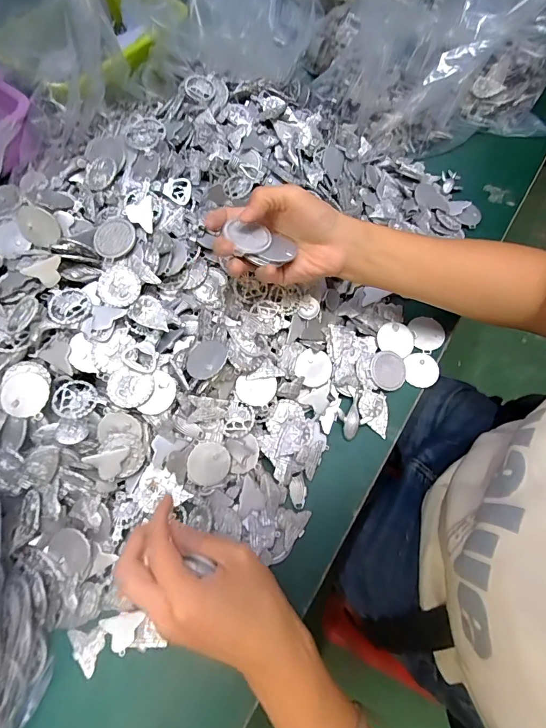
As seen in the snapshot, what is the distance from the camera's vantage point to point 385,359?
0.409 metres

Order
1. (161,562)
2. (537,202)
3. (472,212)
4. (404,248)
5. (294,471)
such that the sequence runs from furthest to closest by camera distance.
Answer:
(537,202) → (472,212) → (294,471) → (404,248) → (161,562)

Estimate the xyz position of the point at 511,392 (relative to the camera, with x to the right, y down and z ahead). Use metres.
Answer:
(0.781, 0.087, 1.269)

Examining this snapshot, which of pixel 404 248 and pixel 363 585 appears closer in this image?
pixel 404 248

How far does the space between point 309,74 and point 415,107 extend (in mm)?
236

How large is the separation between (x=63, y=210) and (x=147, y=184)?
0.080 meters

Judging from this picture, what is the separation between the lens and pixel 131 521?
0.364 meters

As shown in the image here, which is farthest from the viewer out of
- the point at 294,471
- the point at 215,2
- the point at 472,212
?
the point at 215,2

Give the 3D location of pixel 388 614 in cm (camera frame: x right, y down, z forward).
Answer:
(12.5, 26.2, 45.0)

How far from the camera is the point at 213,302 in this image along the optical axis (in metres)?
0.400

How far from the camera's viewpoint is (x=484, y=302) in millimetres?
356

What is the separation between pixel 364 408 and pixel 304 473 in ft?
0.275

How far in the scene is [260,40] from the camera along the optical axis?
613mm

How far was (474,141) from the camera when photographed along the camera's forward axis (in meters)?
0.552

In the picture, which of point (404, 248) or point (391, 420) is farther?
point (391, 420)

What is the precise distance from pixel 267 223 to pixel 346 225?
7.1cm

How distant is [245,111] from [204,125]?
0.200 feet

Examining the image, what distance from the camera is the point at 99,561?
356 millimetres

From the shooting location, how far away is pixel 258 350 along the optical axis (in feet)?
1.224

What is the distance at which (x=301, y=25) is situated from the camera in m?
0.588

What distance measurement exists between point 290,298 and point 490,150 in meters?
0.445

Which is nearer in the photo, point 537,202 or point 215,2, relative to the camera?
point 215,2

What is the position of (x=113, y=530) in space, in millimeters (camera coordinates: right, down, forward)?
(-130, 134, 358)
